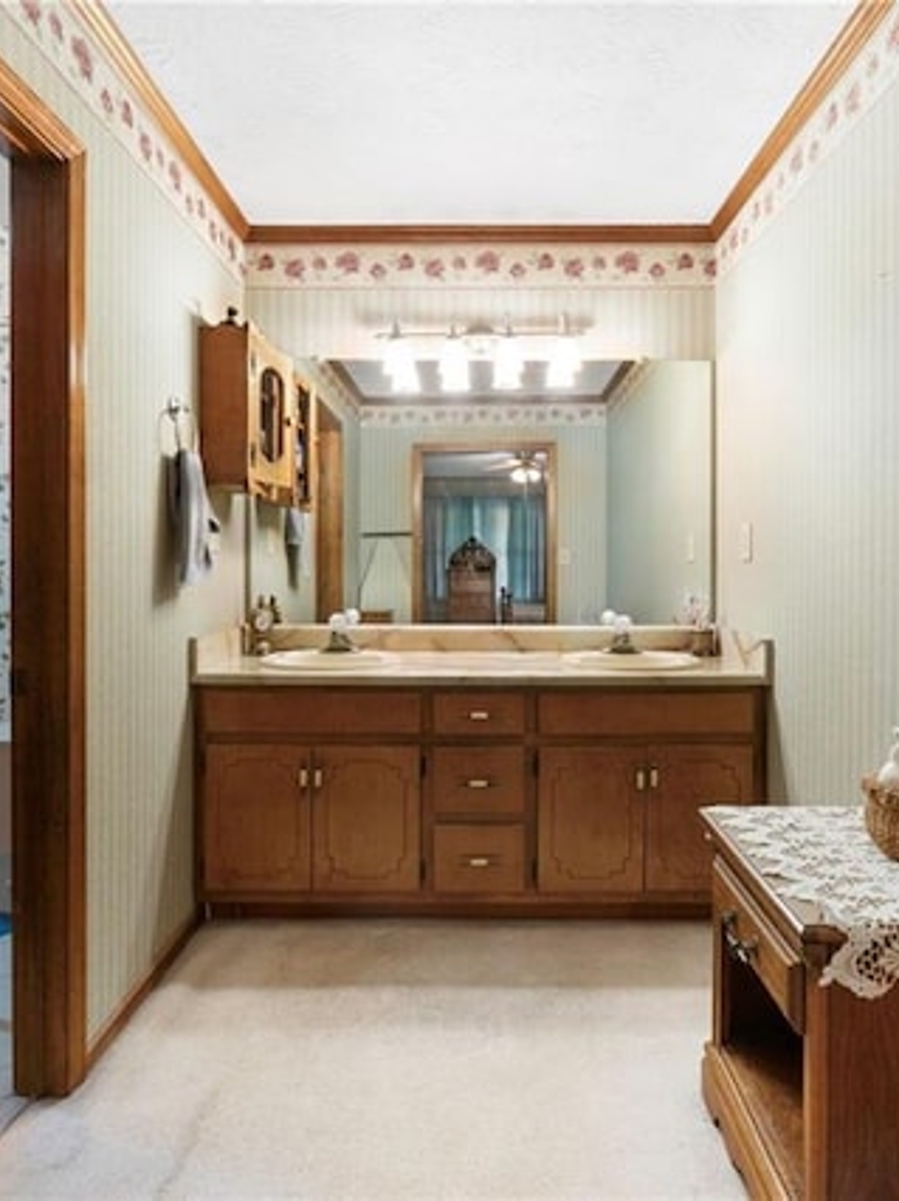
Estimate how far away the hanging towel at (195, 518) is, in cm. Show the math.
Edge pixels: (184, 447), (191, 584)
Physical size: about 40.5 cm
Size in the image = sqrt((191 - 184)^2 + (584 - 447)^2) = 137 px
Focal length: about 810 px
Depth = focal length * physical size / size in the image = 810 * 40.5 / 137 = 239.5 cm
